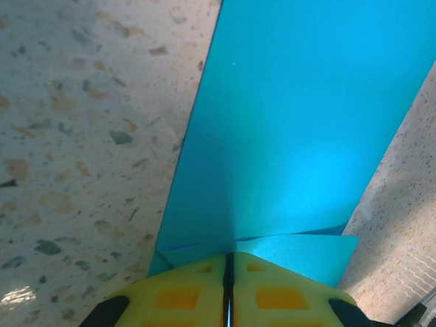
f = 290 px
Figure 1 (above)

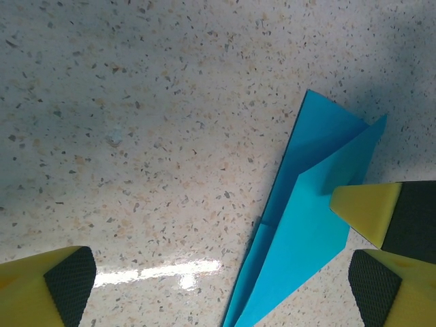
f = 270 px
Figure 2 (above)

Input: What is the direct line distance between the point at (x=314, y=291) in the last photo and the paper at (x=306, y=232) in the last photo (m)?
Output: Around 0.063 metres.
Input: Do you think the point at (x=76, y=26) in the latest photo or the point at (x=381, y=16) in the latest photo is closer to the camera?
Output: The point at (x=76, y=26) in the latest photo is nearer.
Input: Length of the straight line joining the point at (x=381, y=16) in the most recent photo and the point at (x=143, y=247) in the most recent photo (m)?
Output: Estimated: 0.250 metres.
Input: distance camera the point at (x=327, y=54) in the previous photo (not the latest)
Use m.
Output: 0.079 metres, roughly.
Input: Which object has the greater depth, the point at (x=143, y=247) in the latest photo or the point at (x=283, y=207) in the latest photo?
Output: It would be the point at (x=283, y=207) in the latest photo.
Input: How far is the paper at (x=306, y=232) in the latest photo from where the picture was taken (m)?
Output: The camera is 0.187 metres from the paper at (x=306, y=232) in the latest photo.
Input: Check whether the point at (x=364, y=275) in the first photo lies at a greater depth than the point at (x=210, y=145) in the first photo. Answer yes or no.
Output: yes
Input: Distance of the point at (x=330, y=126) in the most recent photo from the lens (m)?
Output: I'd estimate 0.200 metres.
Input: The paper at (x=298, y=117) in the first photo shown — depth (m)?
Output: The depth is 0.084 metres.
